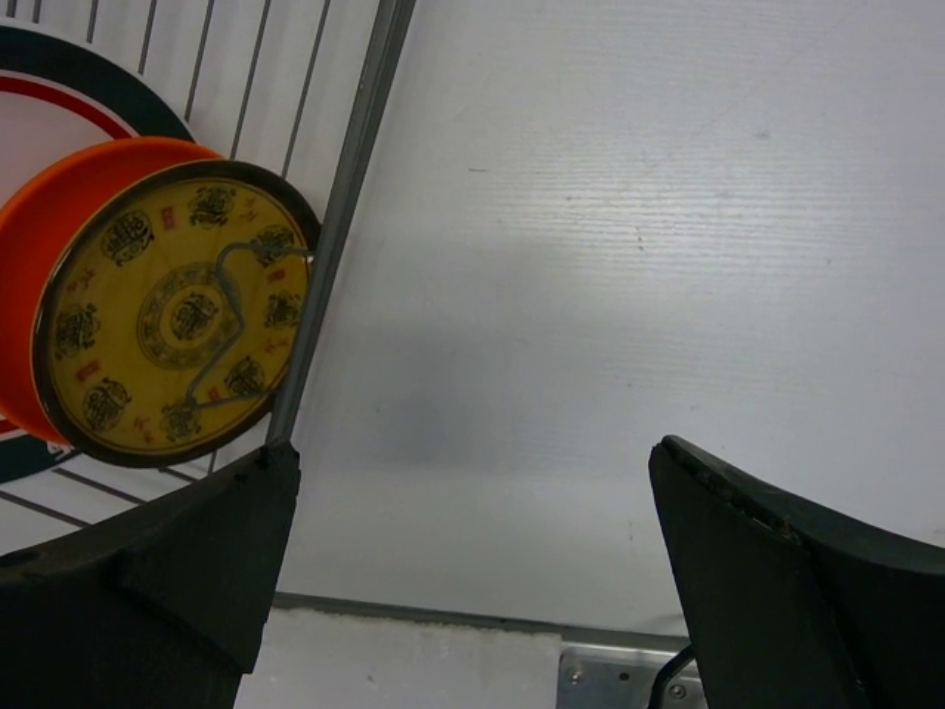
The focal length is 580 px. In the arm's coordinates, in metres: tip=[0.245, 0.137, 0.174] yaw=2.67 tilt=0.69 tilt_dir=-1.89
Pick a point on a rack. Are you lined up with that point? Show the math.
Rack: at (347, 191)
Going straight down, the gripper lands at: (514, 346)
Offset right in the picture: about -0.090 m
Offset up in the picture: about 0.086 m
Picture right, in the arm's axes = (cos(yaw), sin(yaw)) = (cos(2.67), sin(2.67)) = (-0.891, 0.454)
Picture up, in the arm's axes = (-sin(yaw), cos(yaw)) = (-0.454, -0.891)
Move = offset right * picture right + offset up * picture up = -0.090 * (-0.891, 0.454) + 0.086 * (-0.454, -0.891) = (0.041, -0.117) m
Goal = tip + move = (0.245, 0.137) + (0.041, -0.117) = (0.286, 0.020) m
Distance to move = sqrt(0.041^2 + (-0.117)^2) = 0.124 m
Lined up (within 0.02 m)? 0.124 >= 0.02, so no
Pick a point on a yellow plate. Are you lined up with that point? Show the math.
Yellow plate: at (170, 333)
Going straight down, the gripper lands at: (514, 346)
Offset right in the picture: about -0.152 m
Offset up in the picture: about 0.017 m
Picture right, in the arm's axes = (cos(yaw), sin(yaw)) = (cos(2.67), sin(2.67)) = (-0.891, 0.454)
Picture up, in the arm's axes = (-sin(yaw), cos(yaw)) = (-0.454, -0.891)
Move = offset right * picture right + offset up * picture up = -0.152 * (-0.891, 0.454) + 0.017 * (-0.454, -0.891) = (0.128, -0.084) m
Goal = tip + move = (0.245, 0.137) + (0.128, -0.084) = (0.373, 0.053) m
Distance to move = sqrt(0.128^2 + (-0.084)^2) = 0.153 m
Lined up (within 0.02 m)? 0.153 >= 0.02, so no
